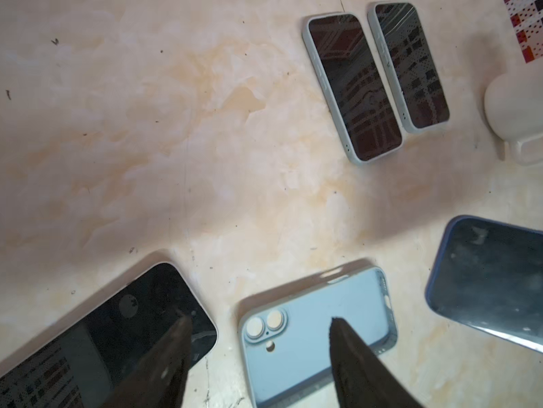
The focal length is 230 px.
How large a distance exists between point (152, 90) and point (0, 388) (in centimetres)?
20.0

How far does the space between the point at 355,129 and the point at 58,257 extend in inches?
10.40

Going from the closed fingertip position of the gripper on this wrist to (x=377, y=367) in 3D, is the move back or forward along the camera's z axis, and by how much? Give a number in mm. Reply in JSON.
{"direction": "back", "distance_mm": 25}

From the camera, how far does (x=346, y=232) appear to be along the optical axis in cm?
23.0

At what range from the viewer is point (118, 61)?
172mm

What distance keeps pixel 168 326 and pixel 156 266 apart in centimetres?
4.0

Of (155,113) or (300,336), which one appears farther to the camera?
(300,336)

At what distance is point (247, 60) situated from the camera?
0.212 m

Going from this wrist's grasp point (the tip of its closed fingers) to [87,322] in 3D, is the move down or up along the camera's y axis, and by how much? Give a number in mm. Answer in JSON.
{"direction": "down", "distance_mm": 20}

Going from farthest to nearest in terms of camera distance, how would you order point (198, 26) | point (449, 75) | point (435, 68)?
1. point (449, 75)
2. point (435, 68)
3. point (198, 26)

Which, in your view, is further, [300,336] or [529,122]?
[529,122]

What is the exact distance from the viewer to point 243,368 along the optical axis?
18.1cm

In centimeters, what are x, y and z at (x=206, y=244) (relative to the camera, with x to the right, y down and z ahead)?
(-5.2, 3.0, 18.1)

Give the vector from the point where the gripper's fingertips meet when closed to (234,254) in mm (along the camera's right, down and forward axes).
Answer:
(-25, -11, 94)

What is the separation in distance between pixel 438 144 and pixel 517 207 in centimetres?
16.3

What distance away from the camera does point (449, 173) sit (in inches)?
11.71

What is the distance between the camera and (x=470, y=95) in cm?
33.4

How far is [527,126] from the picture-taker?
0.307 metres

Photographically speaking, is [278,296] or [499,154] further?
[499,154]

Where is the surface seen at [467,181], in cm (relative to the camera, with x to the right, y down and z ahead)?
(25.3, -2.7, 30.9)

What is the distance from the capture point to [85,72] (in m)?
0.163

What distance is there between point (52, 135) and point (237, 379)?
21.4cm

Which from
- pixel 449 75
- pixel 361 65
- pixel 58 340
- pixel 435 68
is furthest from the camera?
pixel 449 75

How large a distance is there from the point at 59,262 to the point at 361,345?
18.3 centimetres

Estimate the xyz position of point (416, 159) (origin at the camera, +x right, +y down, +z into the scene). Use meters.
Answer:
(0.171, -0.050, 0.280)

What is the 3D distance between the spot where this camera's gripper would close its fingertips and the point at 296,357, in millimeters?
128
